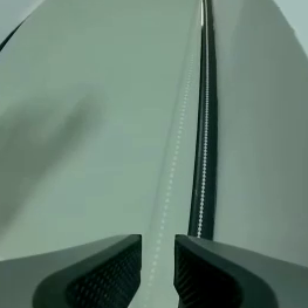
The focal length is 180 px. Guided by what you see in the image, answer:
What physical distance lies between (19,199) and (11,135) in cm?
15.6

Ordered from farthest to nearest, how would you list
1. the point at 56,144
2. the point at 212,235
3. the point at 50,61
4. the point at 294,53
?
the point at 50,61
the point at 56,144
the point at 212,235
the point at 294,53

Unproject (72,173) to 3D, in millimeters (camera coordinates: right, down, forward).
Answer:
(-149, 36, 308)

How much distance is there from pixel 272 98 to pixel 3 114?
54.8cm

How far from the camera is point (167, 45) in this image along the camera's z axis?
0.425 meters

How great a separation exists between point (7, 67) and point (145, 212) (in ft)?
1.973

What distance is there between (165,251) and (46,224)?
21.1 centimetres

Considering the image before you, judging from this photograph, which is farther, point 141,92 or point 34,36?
point 34,36

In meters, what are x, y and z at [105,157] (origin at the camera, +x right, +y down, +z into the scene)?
(-0.087, 0.006, 0.317)

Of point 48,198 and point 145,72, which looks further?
point 145,72

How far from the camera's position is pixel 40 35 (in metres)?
0.483

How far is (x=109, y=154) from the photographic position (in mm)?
320

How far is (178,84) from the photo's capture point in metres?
0.374

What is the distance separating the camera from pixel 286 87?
11.5 cm

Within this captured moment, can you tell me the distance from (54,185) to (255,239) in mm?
320

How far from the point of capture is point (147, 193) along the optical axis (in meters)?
0.291

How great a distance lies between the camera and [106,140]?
1.085 ft

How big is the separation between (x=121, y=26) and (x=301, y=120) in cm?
55.5

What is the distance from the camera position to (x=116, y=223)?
275 millimetres

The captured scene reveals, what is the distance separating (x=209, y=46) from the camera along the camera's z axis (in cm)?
41.6

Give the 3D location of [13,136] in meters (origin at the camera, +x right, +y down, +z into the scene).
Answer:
(-0.319, -0.040, 0.345)

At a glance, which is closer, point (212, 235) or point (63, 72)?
point (212, 235)

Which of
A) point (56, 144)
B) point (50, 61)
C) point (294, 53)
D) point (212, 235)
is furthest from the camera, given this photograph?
point (50, 61)
